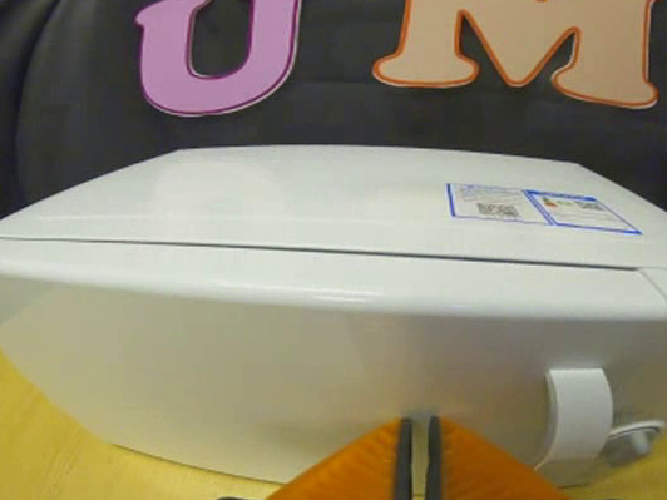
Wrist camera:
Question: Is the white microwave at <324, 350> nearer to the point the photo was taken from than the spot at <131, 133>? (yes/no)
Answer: Yes.

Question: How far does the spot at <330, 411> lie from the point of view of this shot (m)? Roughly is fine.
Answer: 0.14 m.

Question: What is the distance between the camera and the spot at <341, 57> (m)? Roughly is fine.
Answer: 0.43 m.

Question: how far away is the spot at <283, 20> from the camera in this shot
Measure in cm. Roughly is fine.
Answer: 42 cm.

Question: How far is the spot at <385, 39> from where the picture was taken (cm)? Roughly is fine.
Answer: 40 cm.

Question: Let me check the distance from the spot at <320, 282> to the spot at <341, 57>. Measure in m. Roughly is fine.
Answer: 0.42 m.

